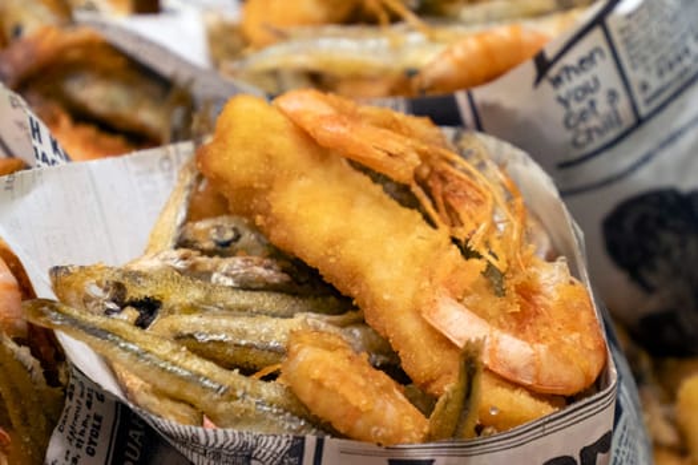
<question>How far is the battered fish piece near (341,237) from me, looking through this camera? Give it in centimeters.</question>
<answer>Roughly 34 cm from the viewpoint.</answer>
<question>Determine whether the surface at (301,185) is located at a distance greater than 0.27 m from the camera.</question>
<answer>yes</answer>
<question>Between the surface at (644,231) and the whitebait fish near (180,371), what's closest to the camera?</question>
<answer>The whitebait fish near (180,371), it seems.</answer>
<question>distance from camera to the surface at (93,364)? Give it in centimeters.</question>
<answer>Its depth is about 32 cm.</answer>
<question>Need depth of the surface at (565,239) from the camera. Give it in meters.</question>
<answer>The camera is 0.37 m from the surface at (565,239).</answer>
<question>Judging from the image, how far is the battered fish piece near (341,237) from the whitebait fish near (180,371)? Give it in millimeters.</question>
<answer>It comes to 63 mm.</answer>
